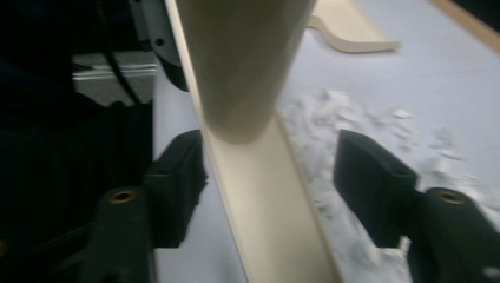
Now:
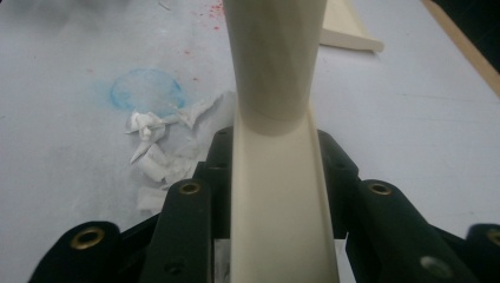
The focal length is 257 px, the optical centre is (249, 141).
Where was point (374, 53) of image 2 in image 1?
[394, 51]
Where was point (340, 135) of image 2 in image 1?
[381, 111]
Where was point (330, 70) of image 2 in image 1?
[364, 69]
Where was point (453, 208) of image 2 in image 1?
[476, 146]
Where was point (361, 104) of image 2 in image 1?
[392, 88]
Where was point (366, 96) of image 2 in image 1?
[394, 82]
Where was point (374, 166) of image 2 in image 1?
[410, 127]
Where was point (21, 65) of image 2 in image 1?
[183, 102]
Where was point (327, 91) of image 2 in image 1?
[365, 84]
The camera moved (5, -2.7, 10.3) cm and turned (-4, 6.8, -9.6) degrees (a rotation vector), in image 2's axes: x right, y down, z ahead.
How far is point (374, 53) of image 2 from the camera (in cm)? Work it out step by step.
Same point in image 1: (394, 51)
Lens distortion: small
With the camera's turn undone = (394, 51) rotated by (4, -6.8, 9.6) degrees = (373, 59)
Parallax in y = 59 - 53 = 6 px, too small to triangulate
Depth by eye ≈ 28.1 cm
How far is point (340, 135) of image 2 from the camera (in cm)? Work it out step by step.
Same point in image 1: (381, 111)
Lens distortion: small
With the camera's turn undone = (381, 111) rotated by (4, -6.8, 9.6) degrees = (350, 114)
Parallax in y = 114 - 135 = -21 px
Pixels from centre = 114 - 141 = -27 px
Depth = (focal length · move down - pixels from centre · move ahead) / parallax = (257 · (-2.7) - (-27) · 10.3) / (-21) = (-693.9 - (-278.1)) / (-21) = -415.8 / (-21) = 19.8 cm
